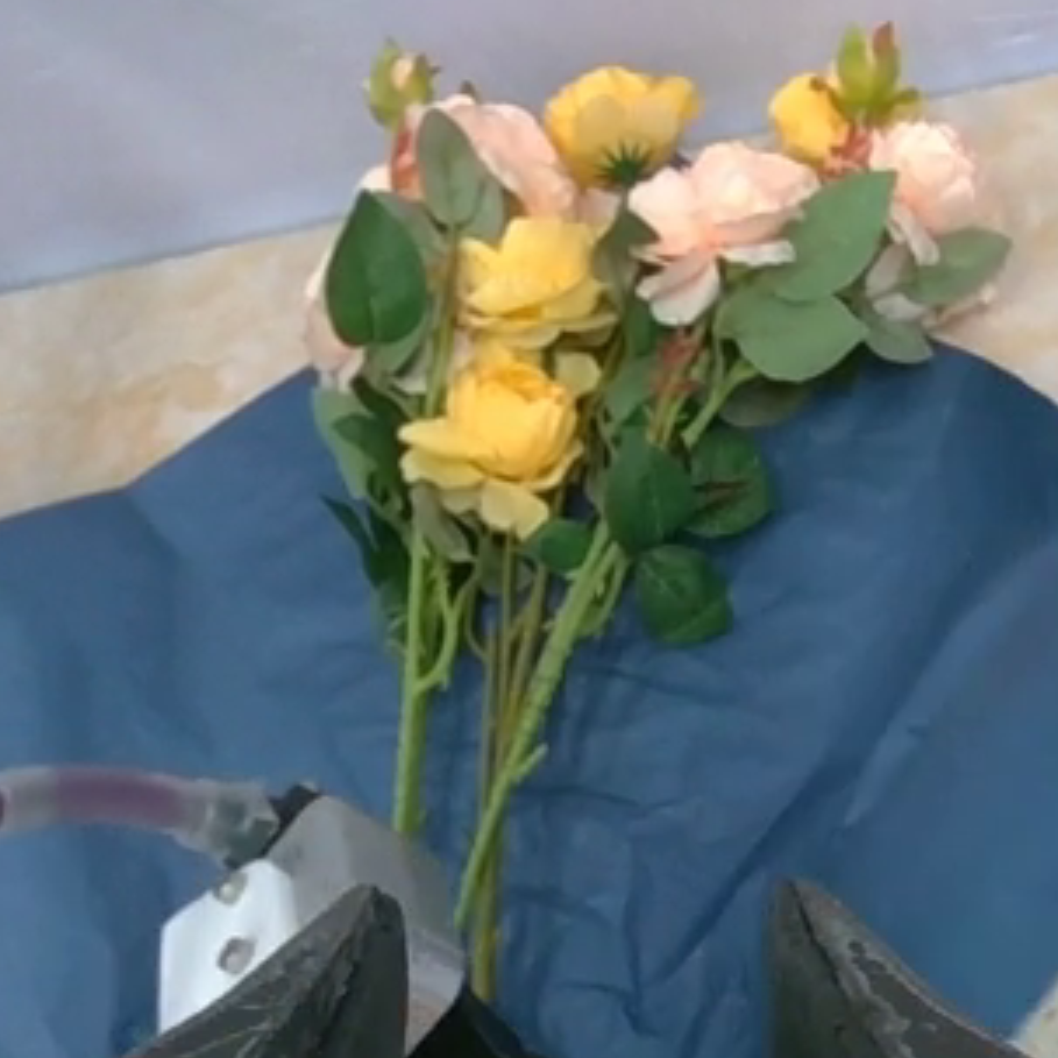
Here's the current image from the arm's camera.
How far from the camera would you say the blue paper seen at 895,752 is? 0.480 meters.
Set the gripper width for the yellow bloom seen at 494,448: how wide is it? 0.046 meters.
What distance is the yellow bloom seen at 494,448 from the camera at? 0.502 meters.
